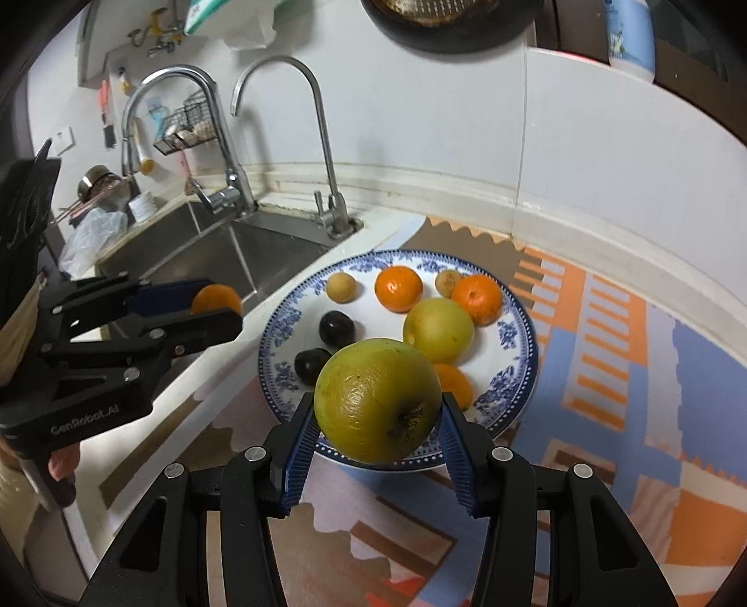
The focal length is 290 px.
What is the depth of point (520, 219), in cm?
30.6
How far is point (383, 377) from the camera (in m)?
0.098
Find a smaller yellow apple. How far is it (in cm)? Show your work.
Pixel: (438, 330)
Opposite edges: (412, 308), (468, 351)
Span in pixels = √((468 - 412)² + (351 - 308)²) = 71 px
True span ≈ 4.7 cm
Distance = focal length × true span / span in pixels = 290 × 4.7 / 71 = 19.2 cm
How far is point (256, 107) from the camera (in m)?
0.430
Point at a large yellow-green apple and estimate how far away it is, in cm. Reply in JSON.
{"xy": [378, 400], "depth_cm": 9.5}
